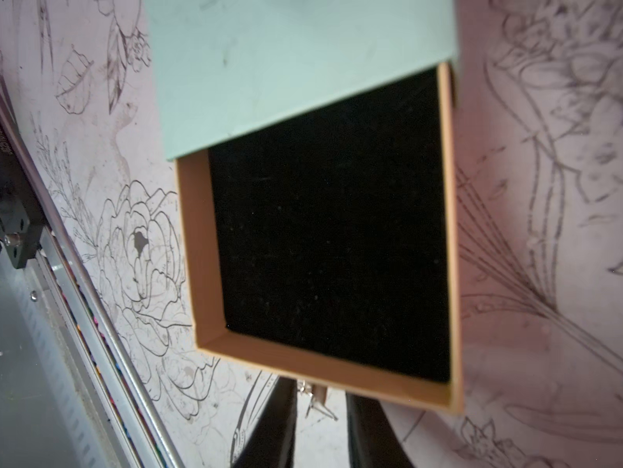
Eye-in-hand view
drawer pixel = <203, 250>
